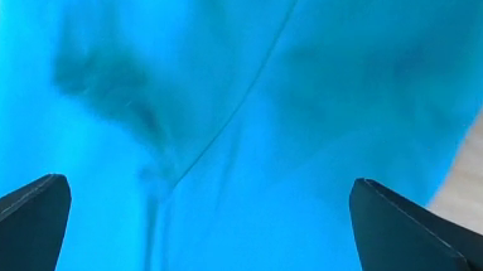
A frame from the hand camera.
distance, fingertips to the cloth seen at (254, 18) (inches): 3.1
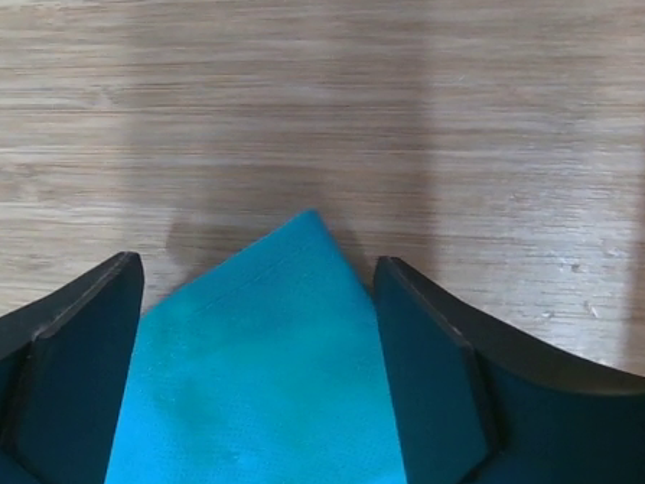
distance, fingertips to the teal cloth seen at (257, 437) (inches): 2.1
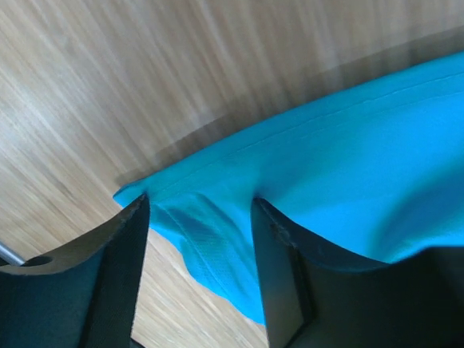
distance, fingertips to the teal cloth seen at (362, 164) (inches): 2.8
